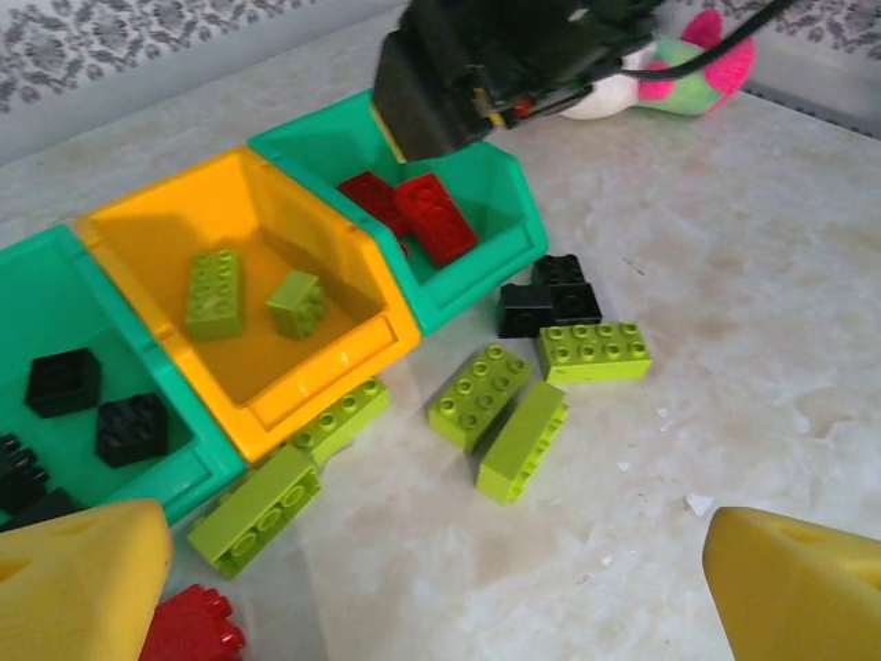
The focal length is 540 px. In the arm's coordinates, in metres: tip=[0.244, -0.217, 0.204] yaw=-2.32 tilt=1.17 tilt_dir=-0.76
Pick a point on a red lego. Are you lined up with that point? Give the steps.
Red lego: pixel (193, 627)
Going straight down, the gripper lands: below the picture
Offset right in the picture ≈ -0.098 m
Offset up in the picture ≈ 0.020 m
Picture right, in the arm's axes = (cos(yaw), sin(yaw)) = (cos(-2.32), sin(-2.32)) = (-0.681, -0.732)
Picture up, in the arm's axes = (-sin(yaw), cos(yaw)) = (0.732, -0.681)
Move = offset right * picture right + offset up * picture up = -0.098 * (-0.681, -0.732) + 0.020 * (0.732, -0.681) = (0.081, 0.058) m
Goal = tip + move = (0.244, -0.217) + (0.081, 0.058) = (0.325, -0.159) m
Distance to move = sqrt(0.081^2 + 0.058^2) = 0.100 m
Lined up (within 0.02 m)? 0.100 >= 0.02, so no
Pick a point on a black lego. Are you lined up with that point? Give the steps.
Black lego: pixel (544, 299)
Going straight down, the gripper lands: below the picture
Offset right in the picture ≈ 0.073 m
Offset up in the picture ≈ 0.208 m
Picture right, in the arm's axes = (cos(yaw), sin(yaw)) = (cos(-2.32), sin(-2.32)) = (-0.681, -0.732)
Picture up, in the arm's axes = (-sin(yaw), cos(yaw)) = (0.732, -0.681)
Move = offset right * picture right + offset up * picture up = 0.073 * (-0.681, -0.732) + 0.208 * (0.732, -0.681) = (0.103, -0.195) m
Goal = tip + move = (0.244, -0.217) + (0.103, -0.195) = (0.347, -0.412) m
Distance to move = sqrt(0.103^2 + (-0.195)^2) = 0.221 m
Lined up (within 0.02 m)? 0.221 >= 0.02, so no
